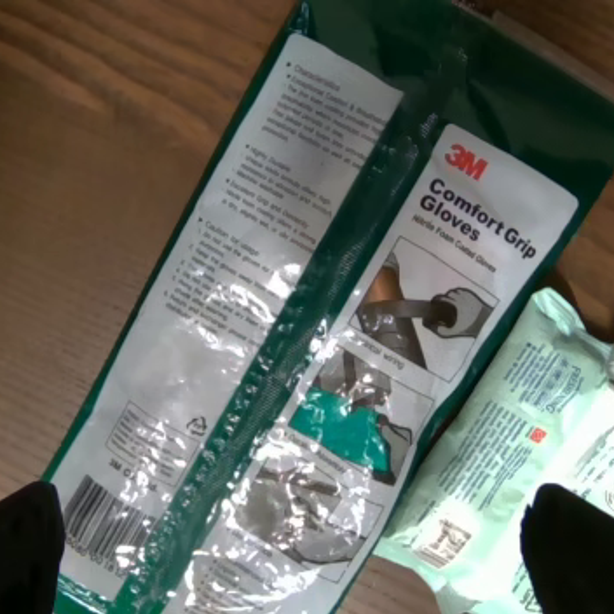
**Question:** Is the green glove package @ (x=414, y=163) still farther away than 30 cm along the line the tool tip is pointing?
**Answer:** No.

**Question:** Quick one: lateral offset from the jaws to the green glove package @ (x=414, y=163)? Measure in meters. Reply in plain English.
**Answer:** Lining my fingers up with the green glove package @ (x=414, y=163) takes a sideways move of 0.047 m to the right.

